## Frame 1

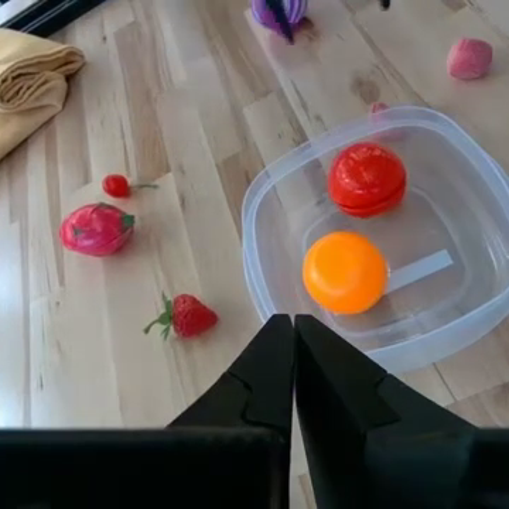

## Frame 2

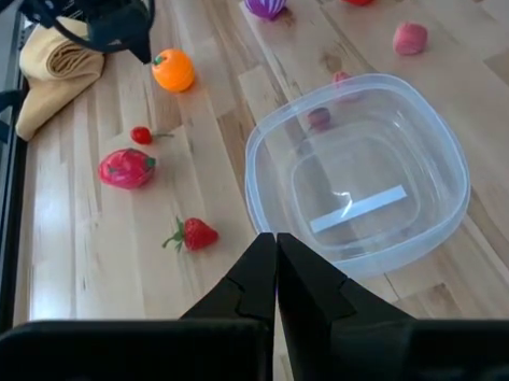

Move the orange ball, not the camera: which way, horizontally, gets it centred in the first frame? Left
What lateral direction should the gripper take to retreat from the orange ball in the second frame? Right
